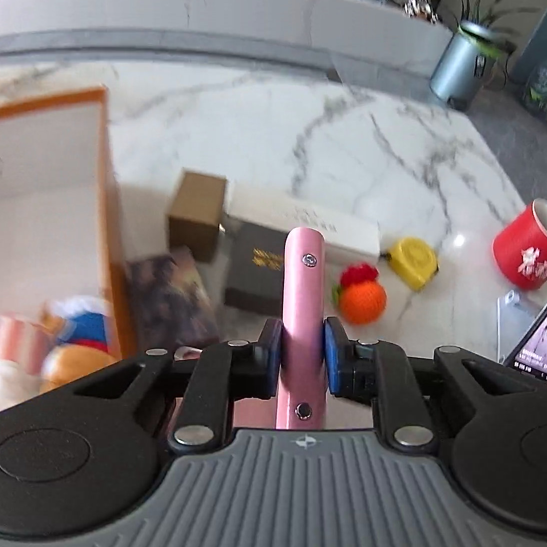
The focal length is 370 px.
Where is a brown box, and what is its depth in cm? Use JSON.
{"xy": [196, 215], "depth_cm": 28.8}
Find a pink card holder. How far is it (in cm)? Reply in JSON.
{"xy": [302, 282], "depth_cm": 14.6}
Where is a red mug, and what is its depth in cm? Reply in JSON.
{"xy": [535, 245], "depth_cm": 37.5}
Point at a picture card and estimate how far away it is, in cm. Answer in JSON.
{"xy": [169, 298], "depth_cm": 27.5}
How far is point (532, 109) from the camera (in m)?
2.08
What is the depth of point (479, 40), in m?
1.43
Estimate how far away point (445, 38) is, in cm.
163.3
